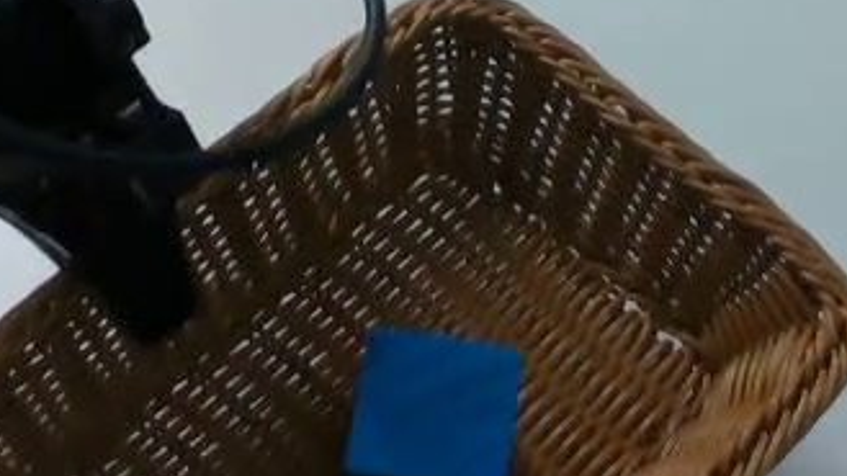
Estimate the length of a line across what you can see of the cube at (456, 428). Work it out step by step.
Actual size ≈ 4.9 cm
Edge pixels: (354, 419), (515, 434)
Size in the image = √((515 − 354)² + (434 − 419)²) = 162 px
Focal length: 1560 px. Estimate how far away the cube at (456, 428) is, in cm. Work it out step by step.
Distance from the camera = focal length × actual size ÷ size in the image = 1560 × 4.9 ÷ 162 = 47.2 cm
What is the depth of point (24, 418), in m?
0.503
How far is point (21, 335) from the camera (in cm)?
48.7
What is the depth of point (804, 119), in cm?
67.7
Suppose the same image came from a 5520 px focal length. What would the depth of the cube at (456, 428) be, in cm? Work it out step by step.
Distance from the camera = focal length × actual size ÷ size in the image = 5520 × 4.9 ÷ 162 = 167.0 cm
